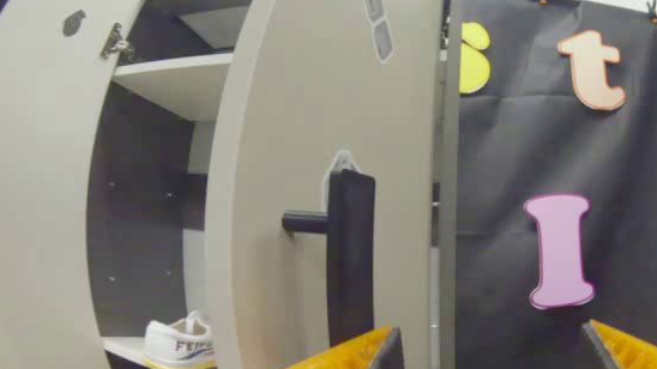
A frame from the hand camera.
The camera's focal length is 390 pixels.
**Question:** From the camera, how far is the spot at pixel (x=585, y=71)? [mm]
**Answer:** About 822 mm.

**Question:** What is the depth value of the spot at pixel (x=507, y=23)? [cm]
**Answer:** About 92.6 cm.

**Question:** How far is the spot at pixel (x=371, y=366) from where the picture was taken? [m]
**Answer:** About 0.124 m.

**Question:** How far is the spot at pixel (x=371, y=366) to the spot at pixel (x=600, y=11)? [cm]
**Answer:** About 130.3 cm.

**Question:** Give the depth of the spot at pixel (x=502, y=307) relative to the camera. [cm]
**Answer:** About 76.2 cm.

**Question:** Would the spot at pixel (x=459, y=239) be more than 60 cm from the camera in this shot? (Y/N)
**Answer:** Y.

